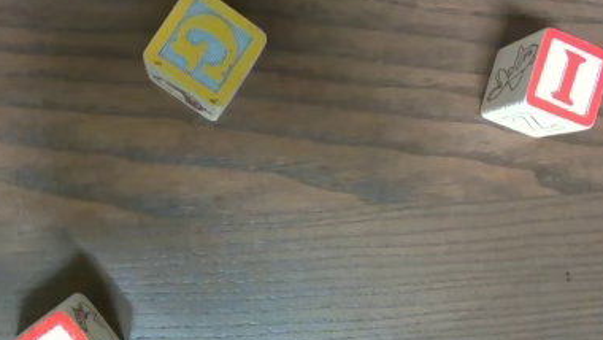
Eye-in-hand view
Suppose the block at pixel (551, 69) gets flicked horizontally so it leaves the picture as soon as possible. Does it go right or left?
right
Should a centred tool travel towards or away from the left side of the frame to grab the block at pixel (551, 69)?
away from
